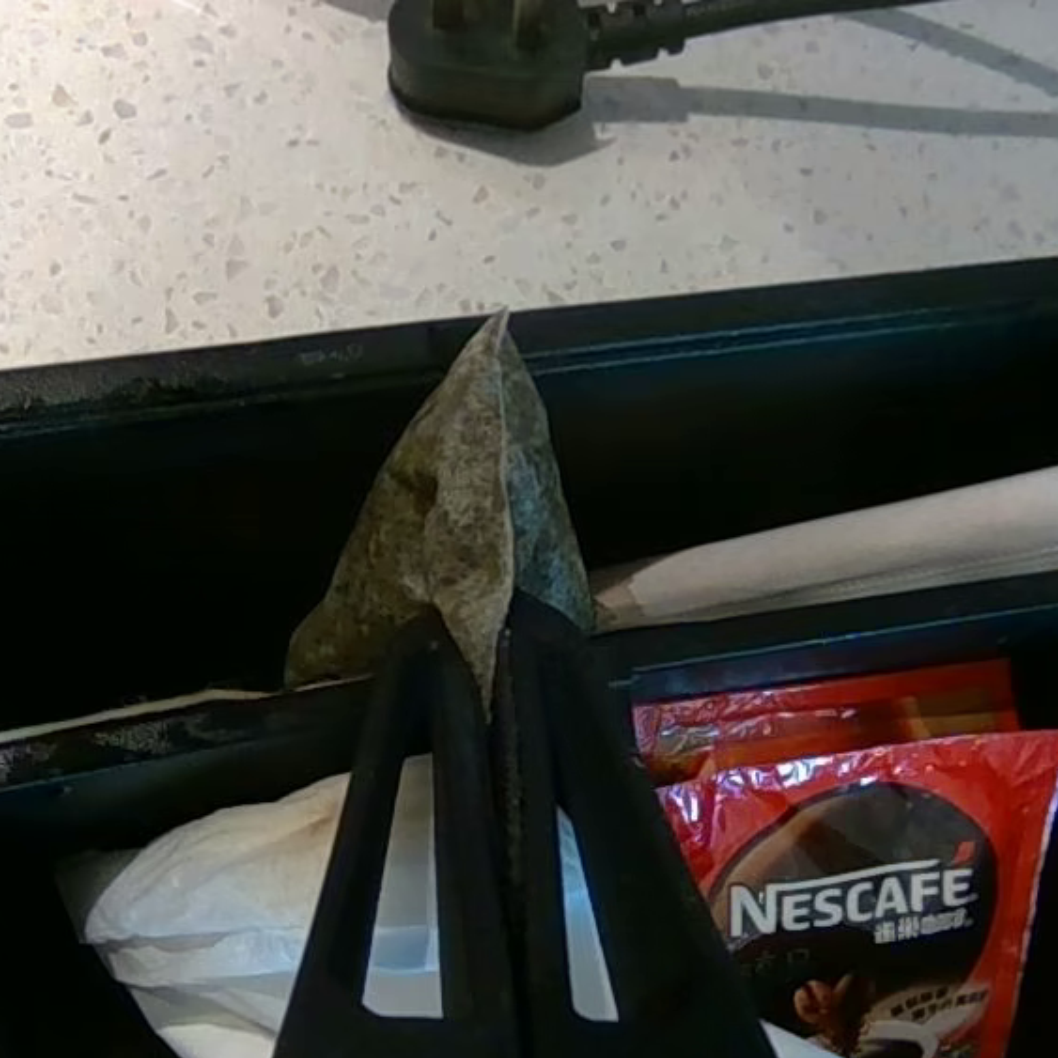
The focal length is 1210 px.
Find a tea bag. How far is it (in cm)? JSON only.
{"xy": [459, 538], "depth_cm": 12.4}
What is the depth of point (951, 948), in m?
0.18
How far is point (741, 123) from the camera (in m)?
0.27
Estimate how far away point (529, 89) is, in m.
0.25
